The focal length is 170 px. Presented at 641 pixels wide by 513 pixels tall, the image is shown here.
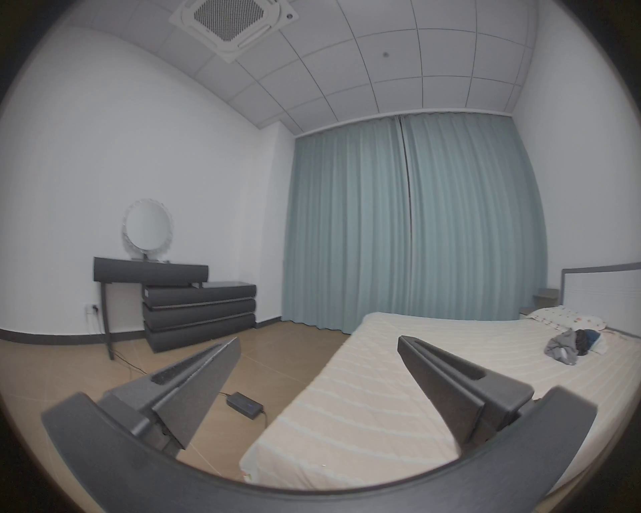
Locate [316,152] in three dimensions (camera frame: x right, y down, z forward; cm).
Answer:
(-4.1, -155.7, 234.5)

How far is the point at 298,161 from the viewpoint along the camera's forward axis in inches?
97.79

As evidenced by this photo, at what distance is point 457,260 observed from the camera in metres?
1.466

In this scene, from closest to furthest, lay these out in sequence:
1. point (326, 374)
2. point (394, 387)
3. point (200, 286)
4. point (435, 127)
point (394, 387) < point (326, 374) < point (200, 286) < point (435, 127)

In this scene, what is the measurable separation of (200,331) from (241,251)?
115.3 centimetres

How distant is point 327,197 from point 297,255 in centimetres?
86.4

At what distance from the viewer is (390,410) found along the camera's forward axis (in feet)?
1.167

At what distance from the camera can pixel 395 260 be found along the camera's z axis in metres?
1.747

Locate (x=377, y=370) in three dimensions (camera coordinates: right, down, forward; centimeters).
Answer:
(22.2, 43.7, 57.1)

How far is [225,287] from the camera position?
65.72 inches

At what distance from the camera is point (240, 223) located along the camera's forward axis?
2207 millimetres

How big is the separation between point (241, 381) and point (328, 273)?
1.460m

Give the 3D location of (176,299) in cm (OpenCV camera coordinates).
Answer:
(-122.9, 36.7, 120.0)

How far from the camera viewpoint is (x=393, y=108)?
1733 millimetres

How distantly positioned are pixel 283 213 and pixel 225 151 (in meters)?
1.156

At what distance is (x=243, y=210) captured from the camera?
2239 mm

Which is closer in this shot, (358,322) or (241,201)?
(358,322)

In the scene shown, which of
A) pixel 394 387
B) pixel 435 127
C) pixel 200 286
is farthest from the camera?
pixel 435 127

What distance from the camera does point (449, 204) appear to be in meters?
1.532

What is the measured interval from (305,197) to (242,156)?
42.95 inches

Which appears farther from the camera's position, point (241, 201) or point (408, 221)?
point (241, 201)

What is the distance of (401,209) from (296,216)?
138.2cm
